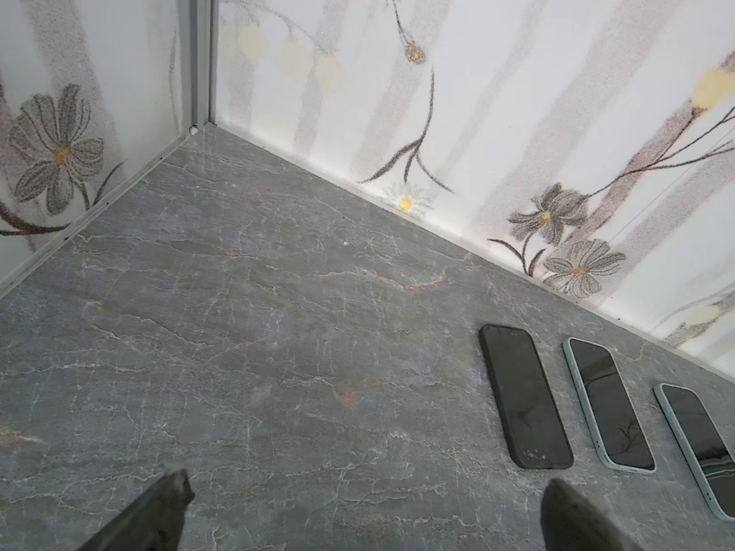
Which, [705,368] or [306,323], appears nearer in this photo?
[306,323]

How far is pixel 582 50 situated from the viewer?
0.392 m

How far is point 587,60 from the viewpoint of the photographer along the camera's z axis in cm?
39.6

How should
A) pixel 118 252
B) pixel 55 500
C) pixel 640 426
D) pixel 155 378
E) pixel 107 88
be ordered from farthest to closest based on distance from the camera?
pixel 640 426 → pixel 107 88 → pixel 118 252 → pixel 155 378 → pixel 55 500

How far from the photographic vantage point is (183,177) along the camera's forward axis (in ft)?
1.346

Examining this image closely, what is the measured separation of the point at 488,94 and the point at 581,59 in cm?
9.7

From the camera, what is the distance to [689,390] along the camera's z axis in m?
0.500

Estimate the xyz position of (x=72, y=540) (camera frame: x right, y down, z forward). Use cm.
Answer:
(-17.9, 15.0, 20.8)

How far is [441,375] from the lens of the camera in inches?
14.82

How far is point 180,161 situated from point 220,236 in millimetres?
117

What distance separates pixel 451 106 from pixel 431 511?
1.361ft

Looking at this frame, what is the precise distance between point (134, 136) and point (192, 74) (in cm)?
10.7

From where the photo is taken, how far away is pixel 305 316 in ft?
1.177

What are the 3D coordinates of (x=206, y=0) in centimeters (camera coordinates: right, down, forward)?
(-18.2, -28.9, 40.9)

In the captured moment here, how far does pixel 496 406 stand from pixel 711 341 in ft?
1.569

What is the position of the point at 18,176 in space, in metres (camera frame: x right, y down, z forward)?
(-0.294, -0.077, 0.299)

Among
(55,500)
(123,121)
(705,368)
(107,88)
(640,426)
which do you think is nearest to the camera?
(55,500)

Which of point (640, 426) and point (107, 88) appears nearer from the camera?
point (107, 88)

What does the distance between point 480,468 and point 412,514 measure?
8.3 centimetres

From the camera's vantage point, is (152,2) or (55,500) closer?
(55,500)

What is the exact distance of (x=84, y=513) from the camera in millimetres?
217

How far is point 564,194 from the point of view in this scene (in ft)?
1.619

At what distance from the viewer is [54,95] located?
1.003 feet
